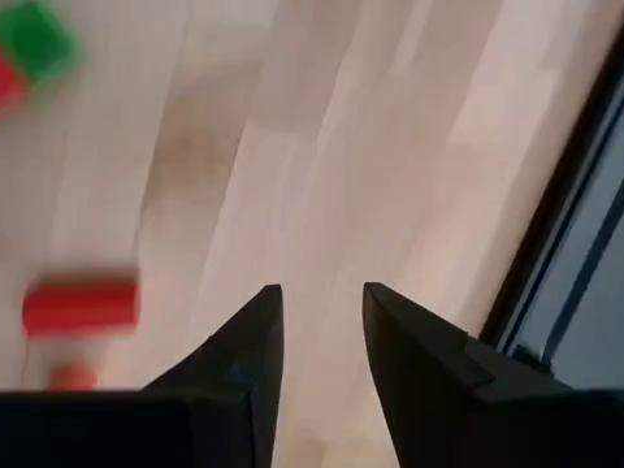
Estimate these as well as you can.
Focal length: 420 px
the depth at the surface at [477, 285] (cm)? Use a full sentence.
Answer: The surface at [477, 285] lies at roughly 35.6 centimetres from the camera.
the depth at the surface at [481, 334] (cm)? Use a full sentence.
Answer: The surface at [481, 334] lies at roughly 37.3 centimetres from the camera.
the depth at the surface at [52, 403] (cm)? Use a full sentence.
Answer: The surface at [52, 403] lies at roughly 3.3 centimetres from the camera.
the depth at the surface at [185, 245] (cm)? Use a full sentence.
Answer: The surface at [185, 245] lies at roughly 26.2 centimetres from the camera.
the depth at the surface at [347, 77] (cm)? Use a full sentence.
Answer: The surface at [347, 77] lies at roughly 26.8 centimetres from the camera.
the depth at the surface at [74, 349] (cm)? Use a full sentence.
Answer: The surface at [74, 349] lies at roughly 25.7 centimetres from the camera.
